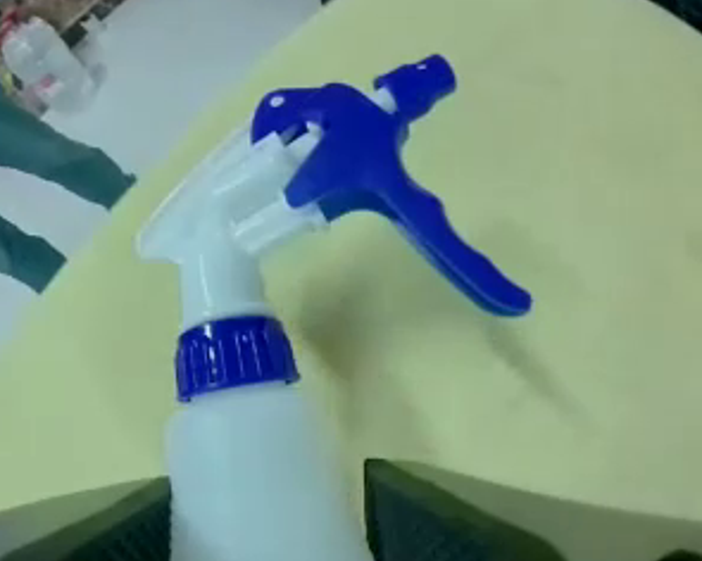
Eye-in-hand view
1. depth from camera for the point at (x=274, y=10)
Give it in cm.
It's roughly 131.3 cm from the lens.
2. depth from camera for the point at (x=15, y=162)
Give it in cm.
It's roughly 52.5 cm from the lens.
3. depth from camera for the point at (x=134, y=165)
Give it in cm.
It's roughly 111.3 cm from the lens.
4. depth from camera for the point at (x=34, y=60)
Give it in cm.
It's roughly 100.1 cm from the lens.
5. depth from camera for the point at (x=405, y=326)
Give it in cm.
It's roughly 15.9 cm from the lens.
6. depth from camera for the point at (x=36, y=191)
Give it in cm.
It's roughly 114.8 cm from the lens.
